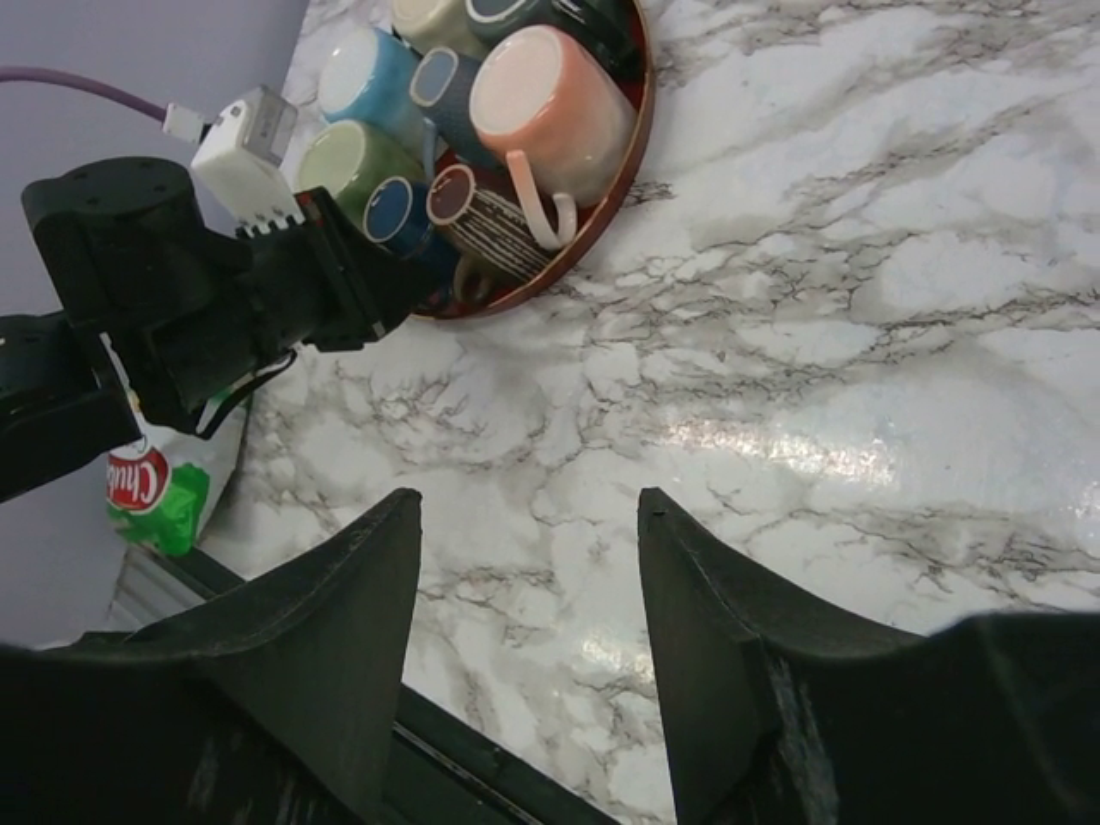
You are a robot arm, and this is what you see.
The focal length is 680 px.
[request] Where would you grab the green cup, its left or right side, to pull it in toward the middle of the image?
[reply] right
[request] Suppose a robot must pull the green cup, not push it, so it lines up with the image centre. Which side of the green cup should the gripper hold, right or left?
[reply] right
